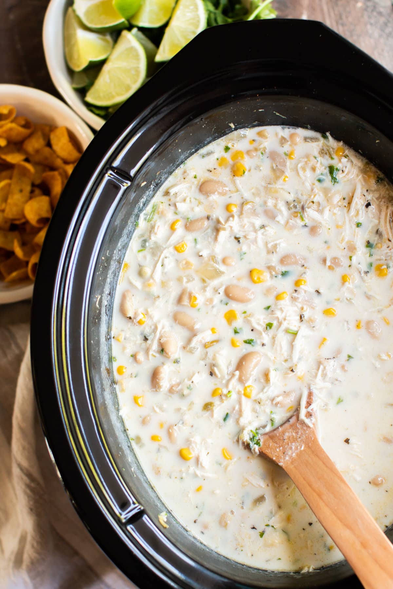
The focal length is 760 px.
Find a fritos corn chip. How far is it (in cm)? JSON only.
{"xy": [19, 190], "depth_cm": 50.4}
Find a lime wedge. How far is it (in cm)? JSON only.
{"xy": [120, 73], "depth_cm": 49.6}
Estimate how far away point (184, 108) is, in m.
0.411
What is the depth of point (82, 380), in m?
0.406
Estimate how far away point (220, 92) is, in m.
0.415
